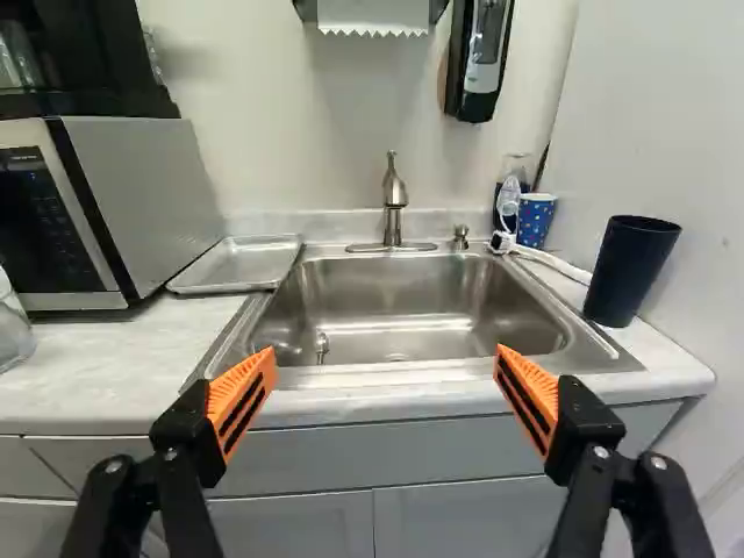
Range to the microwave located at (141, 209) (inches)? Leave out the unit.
19.9

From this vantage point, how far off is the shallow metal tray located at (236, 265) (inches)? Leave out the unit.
27.2

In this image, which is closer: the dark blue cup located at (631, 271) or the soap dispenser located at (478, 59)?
dark blue cup

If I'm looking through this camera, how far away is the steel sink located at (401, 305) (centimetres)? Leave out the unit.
80.4

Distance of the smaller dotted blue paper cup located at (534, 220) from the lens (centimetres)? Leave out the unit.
70.6

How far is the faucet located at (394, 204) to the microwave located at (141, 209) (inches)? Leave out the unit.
20.4

